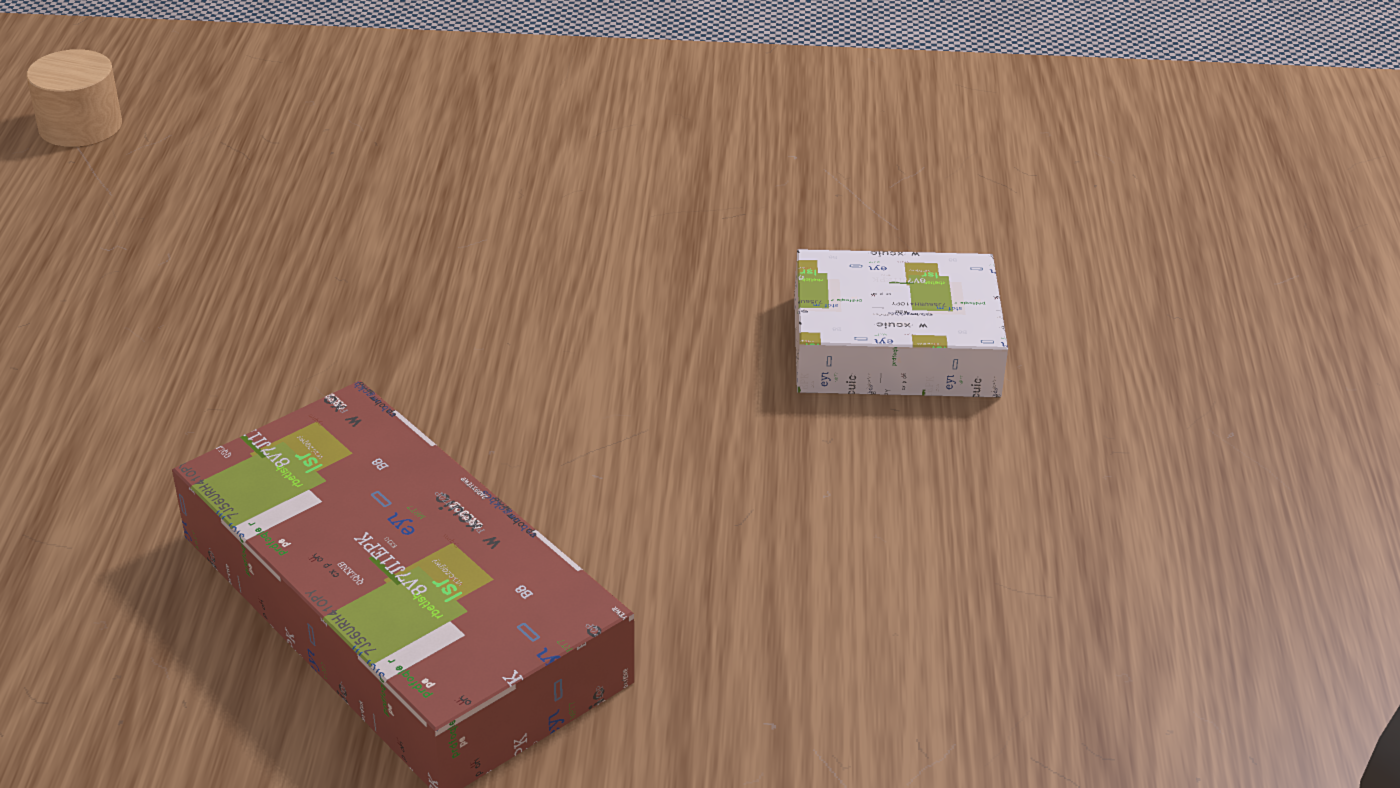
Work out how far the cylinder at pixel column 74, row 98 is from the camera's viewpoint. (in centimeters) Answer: Approximately 102.7 cm.
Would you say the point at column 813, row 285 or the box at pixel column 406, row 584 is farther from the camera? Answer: The point at column 813, row 285.
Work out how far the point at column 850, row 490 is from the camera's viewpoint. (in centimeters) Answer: Approximately 84.5 cm.
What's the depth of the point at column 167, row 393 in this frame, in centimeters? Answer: Approximately 88.9 cm.
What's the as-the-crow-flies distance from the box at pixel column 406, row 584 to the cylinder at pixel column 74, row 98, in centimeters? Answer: Approximately 41.3 cm.
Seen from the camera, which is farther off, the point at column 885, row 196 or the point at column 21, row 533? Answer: The point at column 885, row 196.
